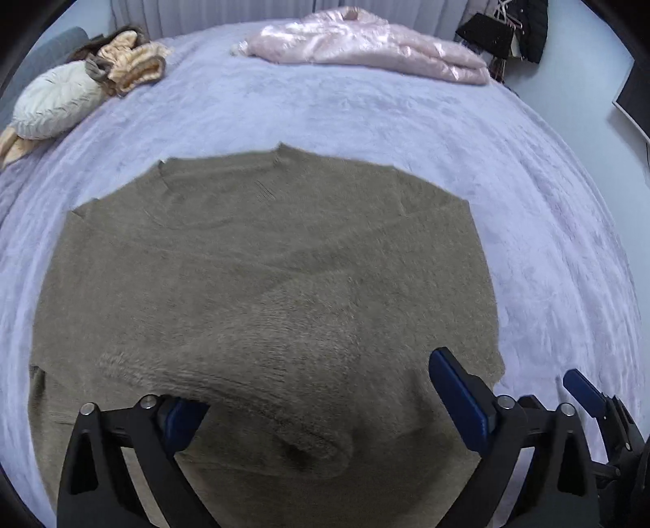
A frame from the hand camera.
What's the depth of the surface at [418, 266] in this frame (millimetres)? 173 millimetres.
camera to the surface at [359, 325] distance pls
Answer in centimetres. 15.3 centimetres.
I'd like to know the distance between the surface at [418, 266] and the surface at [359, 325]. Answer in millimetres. 62 millimetres.
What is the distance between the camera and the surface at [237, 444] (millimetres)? 115 millimetres.
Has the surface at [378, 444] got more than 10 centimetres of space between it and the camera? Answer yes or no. Yes.
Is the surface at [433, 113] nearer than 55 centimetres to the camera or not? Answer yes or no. Yes.
